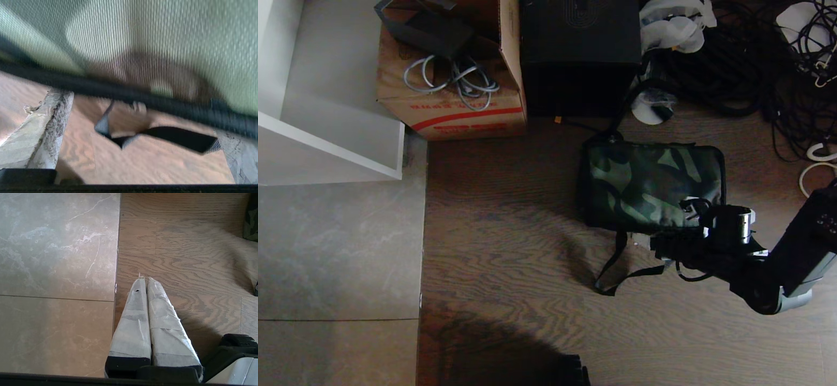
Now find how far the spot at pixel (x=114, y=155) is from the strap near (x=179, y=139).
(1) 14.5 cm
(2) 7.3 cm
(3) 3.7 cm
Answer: (1) 14.5 cm
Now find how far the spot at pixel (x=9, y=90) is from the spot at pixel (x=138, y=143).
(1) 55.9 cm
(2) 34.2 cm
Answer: (2) 34.2 cm
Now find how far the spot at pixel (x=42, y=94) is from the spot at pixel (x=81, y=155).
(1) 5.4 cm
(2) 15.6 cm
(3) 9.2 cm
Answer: (2) 15.6 cm
